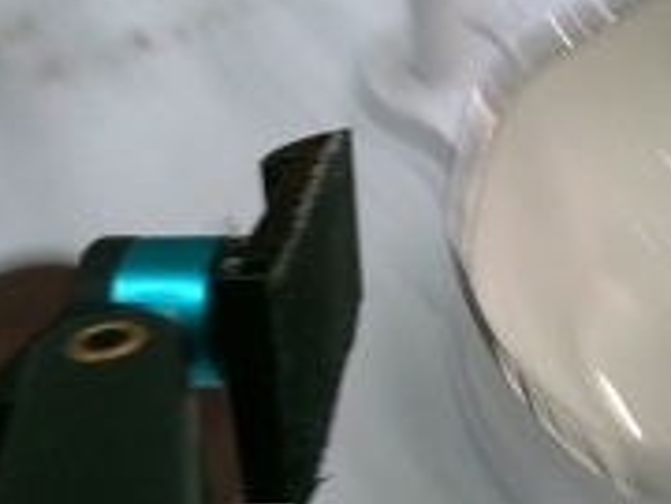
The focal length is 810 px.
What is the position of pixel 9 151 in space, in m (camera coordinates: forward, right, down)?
(0.335, -0.122, -0.039)

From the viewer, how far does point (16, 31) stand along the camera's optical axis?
0.382 metres

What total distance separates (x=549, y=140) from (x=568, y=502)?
3.64 inches

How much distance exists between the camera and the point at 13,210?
315 millimetres

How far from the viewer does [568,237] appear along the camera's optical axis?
0.206 m

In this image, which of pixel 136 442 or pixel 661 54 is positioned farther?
pixel 661 54

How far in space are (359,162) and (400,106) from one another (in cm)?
2.6

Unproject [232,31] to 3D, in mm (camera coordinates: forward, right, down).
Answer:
(360, -42, -95)

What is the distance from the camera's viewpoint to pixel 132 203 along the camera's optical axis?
30.8cm

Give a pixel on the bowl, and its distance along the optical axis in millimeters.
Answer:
[657,259], 214 millimeters

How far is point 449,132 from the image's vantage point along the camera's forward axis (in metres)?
0.287

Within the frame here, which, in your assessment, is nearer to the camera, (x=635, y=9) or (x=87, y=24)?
(x=635, y=9)

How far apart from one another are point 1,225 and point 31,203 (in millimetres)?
13

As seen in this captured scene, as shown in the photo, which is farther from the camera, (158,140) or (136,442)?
(158,140)

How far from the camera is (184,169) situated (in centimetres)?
31.4

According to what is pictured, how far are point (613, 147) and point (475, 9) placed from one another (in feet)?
0.537

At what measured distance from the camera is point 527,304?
19.8cm

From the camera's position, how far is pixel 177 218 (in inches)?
11.81
